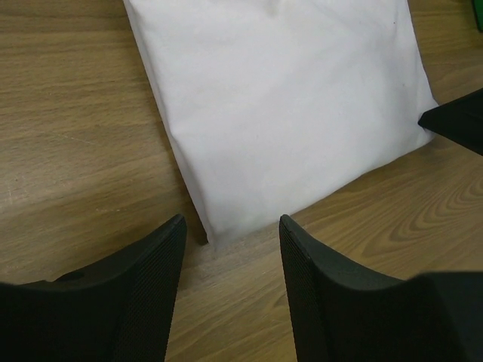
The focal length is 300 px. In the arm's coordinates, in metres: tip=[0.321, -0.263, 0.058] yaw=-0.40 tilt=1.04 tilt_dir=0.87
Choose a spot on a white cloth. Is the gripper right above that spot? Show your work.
White cloth: pixel (287, 97)
Spot straight below the gripper: (214, 220)
Error right in the image ≈ 0.049 m
Error up in the image ≈ 0.080 m
Image right, in the arm's axes = (cos(yaw), sin(yaw)) = (cos(-0.40), sin(-0.40)) = (0.921, -0.389)
Image up, in the arm's axes = (-sin(yaw), cos(yaw)) = (0.389, 0.921)
Move = error right · image right + error up · image up = 0.049 · (0.921, -0.389) + 0.080 · (0.389, 0.921) = (0.076, 0.055) m
Target = tip + move = (0.321, -0.263) + (0.076, 0.055) = (0.397, -0.208) m
Length of the move = √(0.076² + 0.055²) = 0.094 m
Lined up (within 0.02 m)? 0.094 ≥ 0.02, so no
